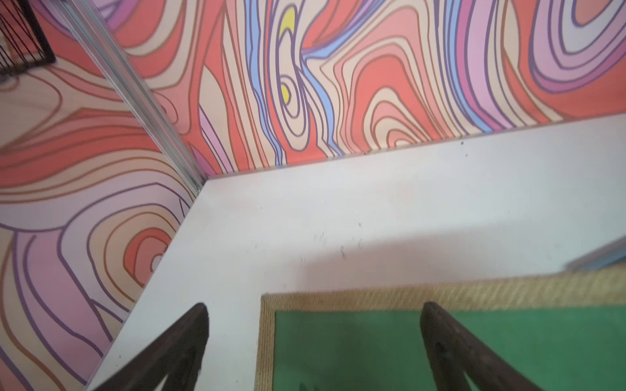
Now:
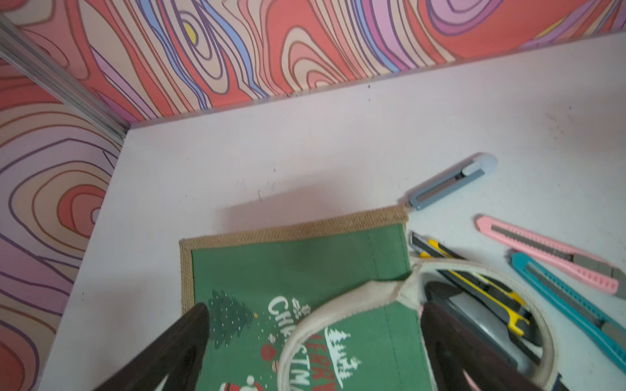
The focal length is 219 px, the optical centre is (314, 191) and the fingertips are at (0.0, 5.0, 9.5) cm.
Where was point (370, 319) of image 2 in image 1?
out of view
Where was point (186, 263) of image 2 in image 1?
[267, 331]
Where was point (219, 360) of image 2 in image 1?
out of view
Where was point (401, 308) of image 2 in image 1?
out of view
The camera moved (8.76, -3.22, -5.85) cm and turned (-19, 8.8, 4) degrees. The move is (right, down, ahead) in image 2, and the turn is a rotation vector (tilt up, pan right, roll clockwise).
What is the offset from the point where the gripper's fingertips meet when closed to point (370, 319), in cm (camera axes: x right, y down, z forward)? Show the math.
In image 1: out of view, so can't triangulate
Depth by eye ≈ 19.1 cm
Right of the camera ≈ 4.9 cm
Down from the camera ≈ 10.5 cm
From the fingertips = (right, down, depth) - fingertips = (4.9, 10.5, 19.1) - (0.0, 5.0, 9.5) = (4.9, 5.5, 9.6) cm
Between the fingers? no
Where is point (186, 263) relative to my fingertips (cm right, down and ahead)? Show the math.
In image 1: (267, 331)
Lens distortion: small
Without the rotation = (267, 331) rotated by (19, -8.8, -4) degrees = (246, 251)
Shift in x = 246 - 186 = 60 px
Pixels from centre = 246 - 314 = -68 px
Depth = (focal length * move right - pixels from centre * move ahead) / shift = (219 * 8.76 - (-68) * (-5.85)) / 60 = (1918.44 - 397.8) / 60 = 1520.64 / 60 = 25.3 cm
Right of the camera ≈ -14.8 cm
Down from the camera ≈ 7.8 cm
From the fingertips = (right, down, depth) - fingertips = (-14.8, 7.8, 25.3) - (0.0, 5.0, 9.5) = (-14.8, 2.8, 15.8) cm
Between the fingers? no
